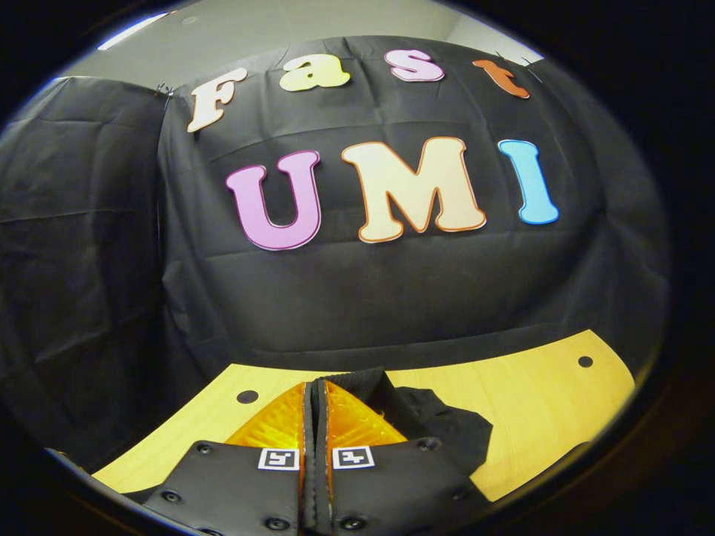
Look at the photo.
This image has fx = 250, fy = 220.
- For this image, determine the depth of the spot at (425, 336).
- 68.8 cm
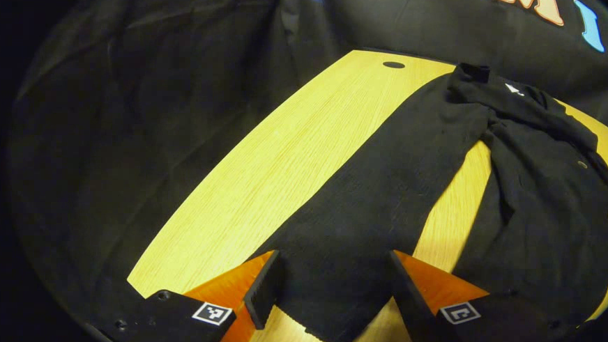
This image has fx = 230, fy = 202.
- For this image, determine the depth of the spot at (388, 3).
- 48.1 cm
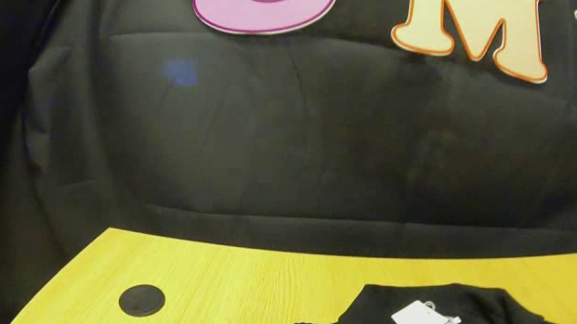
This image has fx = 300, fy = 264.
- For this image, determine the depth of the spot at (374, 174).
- 47.0 cm
